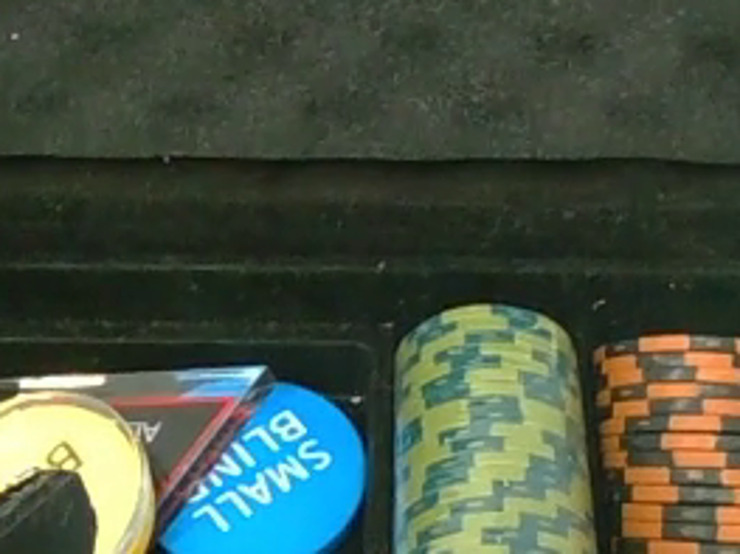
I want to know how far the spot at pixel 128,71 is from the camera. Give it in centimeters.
28.0
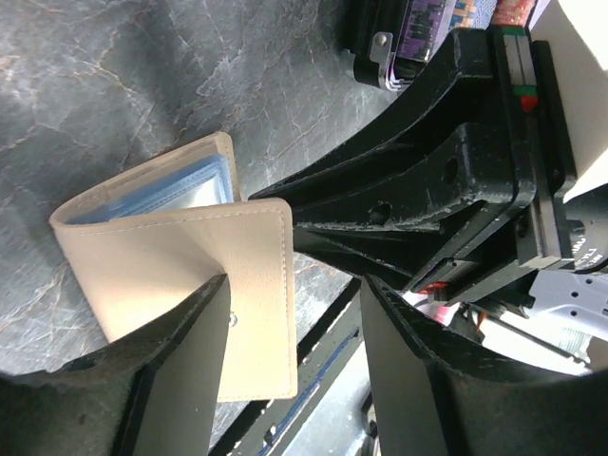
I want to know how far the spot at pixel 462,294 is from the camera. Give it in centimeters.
16.7
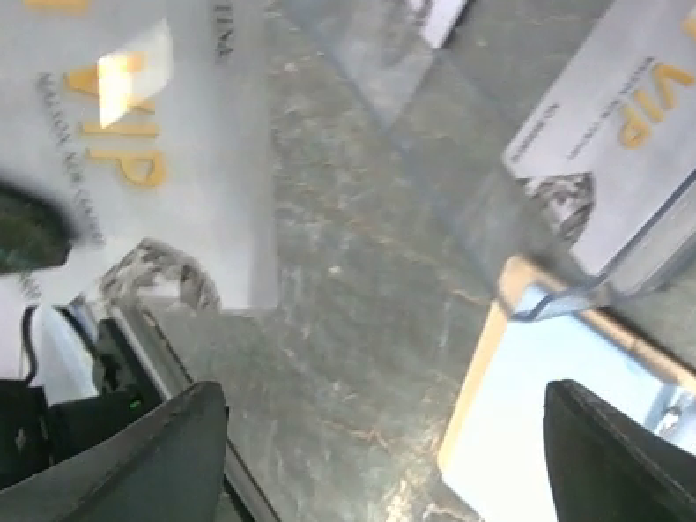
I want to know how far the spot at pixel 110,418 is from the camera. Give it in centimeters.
54.8
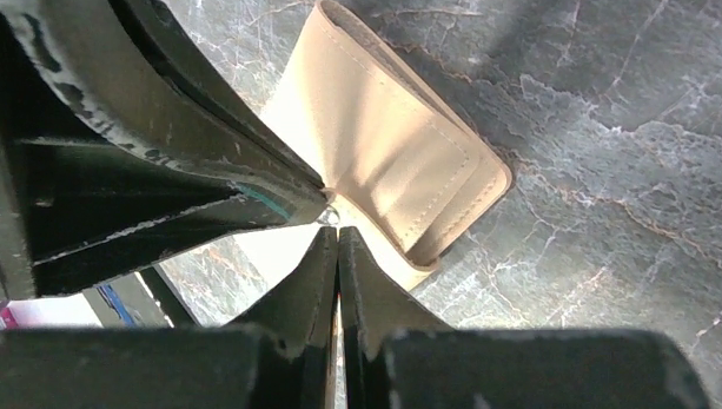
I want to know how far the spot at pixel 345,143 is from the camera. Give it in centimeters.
15.6
